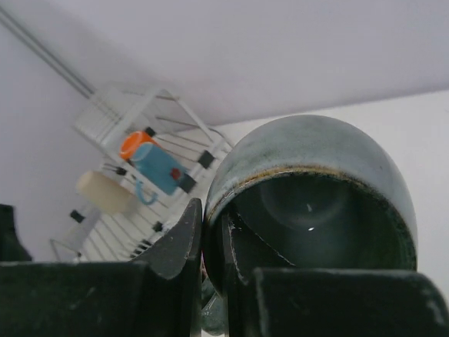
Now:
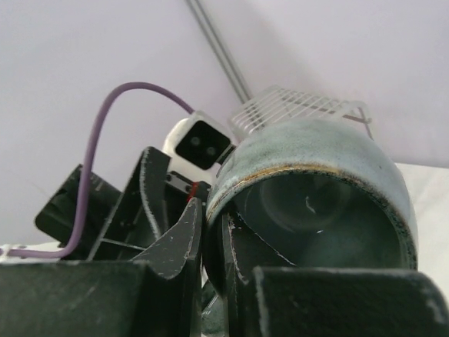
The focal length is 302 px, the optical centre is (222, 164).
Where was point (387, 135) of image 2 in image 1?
[216, 101]
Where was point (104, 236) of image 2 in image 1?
moved
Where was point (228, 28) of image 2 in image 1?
[44, 29]
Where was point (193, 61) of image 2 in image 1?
[17, 70]
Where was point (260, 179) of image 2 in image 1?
moved
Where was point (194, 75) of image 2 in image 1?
[24, 84]
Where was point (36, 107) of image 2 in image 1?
out of view
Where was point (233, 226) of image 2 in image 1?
on the gripper
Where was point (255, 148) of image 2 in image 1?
moved
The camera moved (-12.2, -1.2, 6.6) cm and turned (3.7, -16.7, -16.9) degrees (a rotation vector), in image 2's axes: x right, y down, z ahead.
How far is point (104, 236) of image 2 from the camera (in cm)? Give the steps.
Same point in image 1: it moved, so can't triangulate
Estimated depth: about 20.4 cm
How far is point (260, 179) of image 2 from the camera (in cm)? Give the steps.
Same point in image 1: it moved, so can't triangulate
Estimated depth: about 10.6 cm
